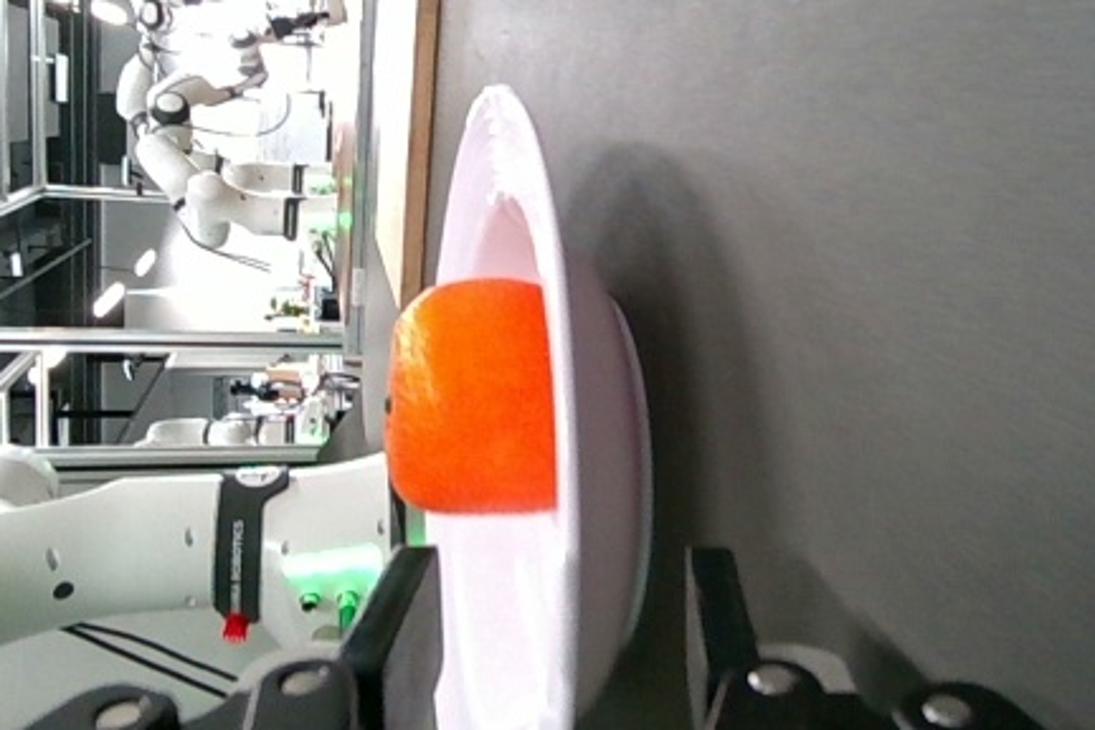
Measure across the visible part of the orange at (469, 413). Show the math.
Real span ≈ 6.2 cm
Edges: (465, 280), (473, 513)
Span in pixels = √((473 - 465)² + (513 - 280)²) = 233 px
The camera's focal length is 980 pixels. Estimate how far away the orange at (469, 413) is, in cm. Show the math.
Depth = focal length × real span / span in pixels = 980 × 6.2 / 233 = 26.1 cm
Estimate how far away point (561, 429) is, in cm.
17.9
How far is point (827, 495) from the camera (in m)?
0.16
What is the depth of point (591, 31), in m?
0.31
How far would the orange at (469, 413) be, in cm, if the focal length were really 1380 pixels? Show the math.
Depth = focal length × real span / span in pixels = 1380 × 6.2 / 233 = 36.7 cm
